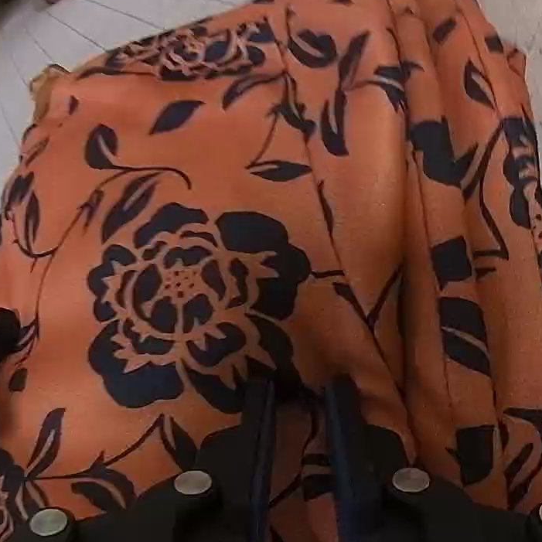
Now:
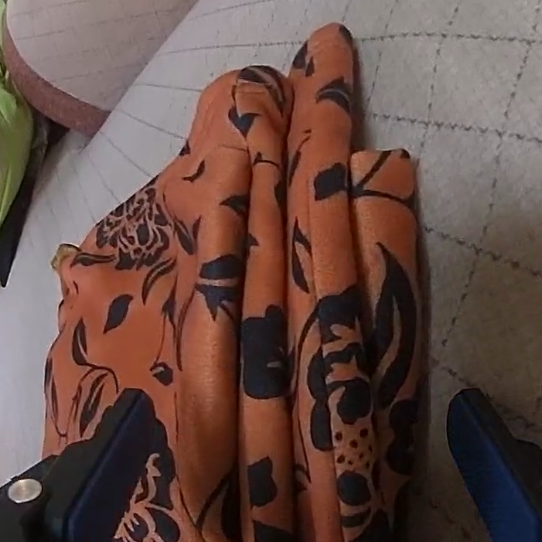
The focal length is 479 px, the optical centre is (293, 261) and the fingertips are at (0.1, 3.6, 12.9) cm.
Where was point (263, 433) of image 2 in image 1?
[453, 215]
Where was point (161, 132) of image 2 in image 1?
out of view
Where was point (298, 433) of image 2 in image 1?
[483, 219]
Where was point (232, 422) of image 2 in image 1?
[403, 209]
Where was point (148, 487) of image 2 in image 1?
[247, 290]
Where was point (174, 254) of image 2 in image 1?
[281, 67]
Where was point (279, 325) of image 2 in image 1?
[448, 135]
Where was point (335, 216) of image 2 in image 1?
[504, 68]
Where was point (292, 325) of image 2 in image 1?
[467, 135]
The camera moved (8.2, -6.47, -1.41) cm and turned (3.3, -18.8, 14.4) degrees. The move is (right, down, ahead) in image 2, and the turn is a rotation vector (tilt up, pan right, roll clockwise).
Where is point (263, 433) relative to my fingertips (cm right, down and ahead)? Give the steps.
In image 1: (453, 215)
Lens distortion: small
With the camera's turn undone = (453, 215) rotated by (-3.3, 18.8, -14.4) degrees = (636, 170)
Shift in x = 636 - 263 = 373 px
Pixels from centre = 636 - 293 = 343 px
Depth = (focal length × move right - pixels from centre × move ahead) / shift = (479 × 8.2 - 343 × (-1.41)) / 373 = (3927.8 - (-483.63)) / 373 = 4411.43 / 373 = 11.8 cm
Right of the camera ≈ -0.8 cm
Down from the camera ≈ 4.4 cm
From the fingertips = (right, down, depth) - fingertips = (-0.8, 4.4, 11.8) - (0.1, 3.6, 12.9) = (-0.9, 0.8, -1.1) cm
If I closed now, would that point be between the fingertips? yes
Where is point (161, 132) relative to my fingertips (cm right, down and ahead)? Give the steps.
In image 1: out of view, so can't triangulate
Depth ≈ 33.9 cm
Right of the camera ≈ -9.9 cm
Down from the camera ≈ -9.6 cm
From the fingertips = (right, down, depth) - fingertips = (-9.9, -9.6, 33.9) - (0.1, 3.6, 12.9) = (-10.0, -13.2, 21.0) cm
If I closed now, would that point be between the fingertips? no
